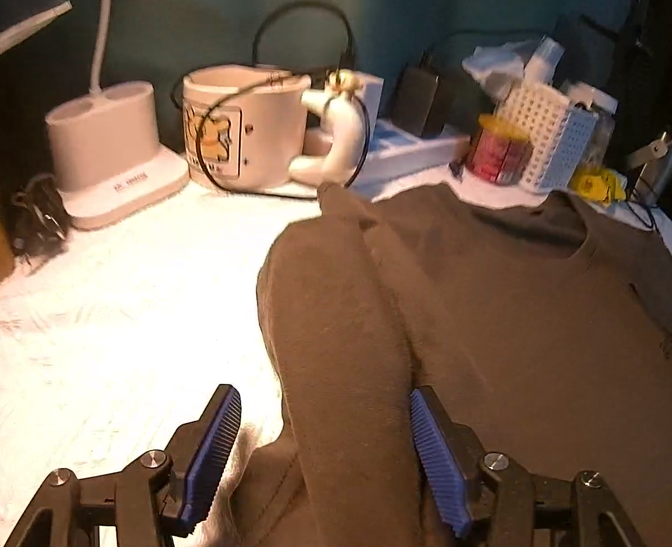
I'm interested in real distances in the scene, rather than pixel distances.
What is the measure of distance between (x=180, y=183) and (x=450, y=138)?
266 millimetres

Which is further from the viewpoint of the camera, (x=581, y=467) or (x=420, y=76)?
(x=420, y=76)

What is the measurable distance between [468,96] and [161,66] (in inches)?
12.14

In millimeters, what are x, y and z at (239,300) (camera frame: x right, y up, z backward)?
(-50, -14, -173)

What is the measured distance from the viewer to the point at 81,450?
0.329 feet

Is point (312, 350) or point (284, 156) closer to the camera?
point (312, 350)

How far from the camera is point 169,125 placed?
256 mm

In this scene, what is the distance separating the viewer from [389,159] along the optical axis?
0.28 meters

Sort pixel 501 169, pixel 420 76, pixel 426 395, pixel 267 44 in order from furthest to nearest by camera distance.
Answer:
pixel 501 169 > pixel 420 76 > pixel 267 44 > pixel 426 395

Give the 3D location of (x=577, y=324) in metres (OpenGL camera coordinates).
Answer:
(0.168, -0.031, -0.195)

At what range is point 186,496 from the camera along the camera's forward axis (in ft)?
0.19

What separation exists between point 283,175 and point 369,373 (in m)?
0.19

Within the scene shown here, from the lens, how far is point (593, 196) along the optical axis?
35.7 cm

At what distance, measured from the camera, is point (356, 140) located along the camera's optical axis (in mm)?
230

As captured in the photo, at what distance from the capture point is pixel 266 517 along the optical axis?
0.09 meters

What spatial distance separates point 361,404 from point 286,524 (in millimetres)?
47

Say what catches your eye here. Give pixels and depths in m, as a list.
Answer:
- mug (245, 131): 0.214 m

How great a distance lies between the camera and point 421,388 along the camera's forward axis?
0.10 m
